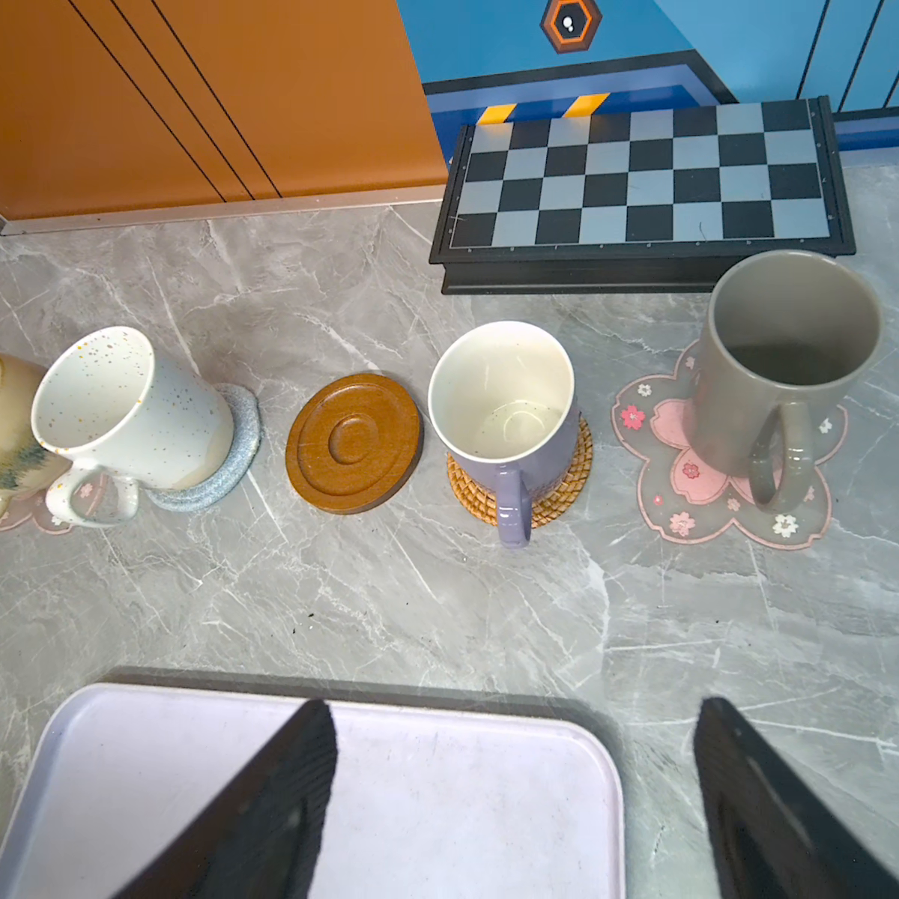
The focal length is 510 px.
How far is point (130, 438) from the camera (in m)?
0.328
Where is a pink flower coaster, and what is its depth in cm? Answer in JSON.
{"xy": [697, 500], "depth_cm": 33.7}
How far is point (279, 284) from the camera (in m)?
0.491
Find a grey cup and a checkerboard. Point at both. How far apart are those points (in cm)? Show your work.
Grey cup: pixel (792, 320), depth ≈ 29.6 cm
Checkerboard: pixel (703, 182), depth ≈ 40.0 cm
Gap in the image plane ≈ 12.5 cm
Depth gap = 40.0 − 29.6 = 10.4 cm
Total distance = √(gap in the image plane² + depth gap²) = √(12.5² + 10.4²) = 16.3 cm
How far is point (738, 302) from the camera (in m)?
0.285
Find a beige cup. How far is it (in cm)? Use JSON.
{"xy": [3, 470], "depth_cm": 37.6}
